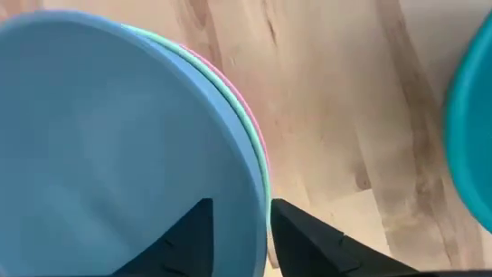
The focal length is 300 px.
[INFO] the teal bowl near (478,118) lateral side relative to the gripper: right
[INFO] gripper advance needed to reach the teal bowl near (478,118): 8 cm
